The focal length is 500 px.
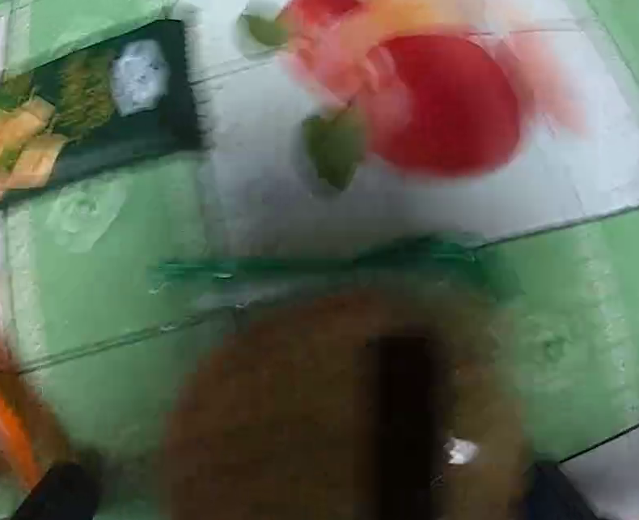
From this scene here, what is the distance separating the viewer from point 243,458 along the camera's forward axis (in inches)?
3.11

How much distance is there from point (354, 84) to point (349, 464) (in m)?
0.09

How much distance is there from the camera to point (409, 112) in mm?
120

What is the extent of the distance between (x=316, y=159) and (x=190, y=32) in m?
0.05

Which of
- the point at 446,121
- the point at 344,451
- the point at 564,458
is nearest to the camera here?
the point at 344,451

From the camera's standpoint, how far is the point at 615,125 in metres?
0.12

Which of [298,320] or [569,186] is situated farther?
[569,186]

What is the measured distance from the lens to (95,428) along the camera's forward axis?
0.10m

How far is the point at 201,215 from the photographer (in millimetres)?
111

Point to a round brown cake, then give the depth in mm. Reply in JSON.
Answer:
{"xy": [344, 462], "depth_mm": 78}

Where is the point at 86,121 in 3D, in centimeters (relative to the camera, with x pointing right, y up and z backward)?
(-6.0, 3.8, -11.7)

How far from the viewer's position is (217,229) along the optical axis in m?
0.11

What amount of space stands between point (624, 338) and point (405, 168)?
6.9 cm

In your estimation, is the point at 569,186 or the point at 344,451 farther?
the point at 569,186

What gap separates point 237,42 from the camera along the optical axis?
0.12 metres

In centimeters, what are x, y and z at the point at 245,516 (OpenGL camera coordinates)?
(-1.3, -4.3, -7.6)

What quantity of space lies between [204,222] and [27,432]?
6.4cm

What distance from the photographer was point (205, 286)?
0.11 meters

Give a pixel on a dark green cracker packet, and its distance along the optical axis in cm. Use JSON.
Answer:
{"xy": [61, 122], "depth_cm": 11.7}
